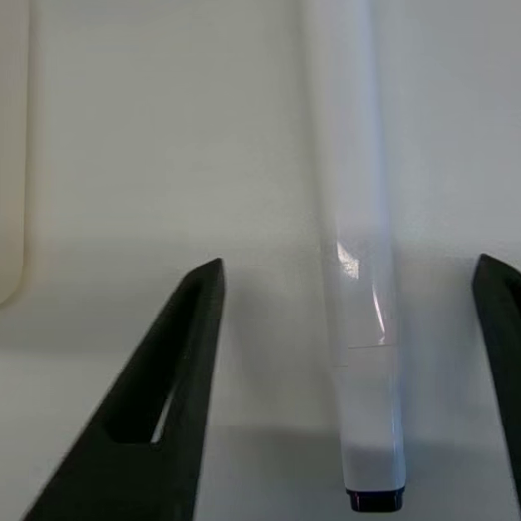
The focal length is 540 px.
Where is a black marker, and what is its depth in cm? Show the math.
Location: (357, 250)
Edges: (330, 257), (392, 252)
Size in the image = √((392 − 330)² + (257 − 252)²) = 62 px
Actual size ≈ 1.8 cm
Depth = focal length × actual size ÷ size in the image = 540 × 1.8 ÷ 62 = 15.7 cm
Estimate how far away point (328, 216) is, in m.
0.154
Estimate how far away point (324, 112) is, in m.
0.156
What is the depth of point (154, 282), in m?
0.166
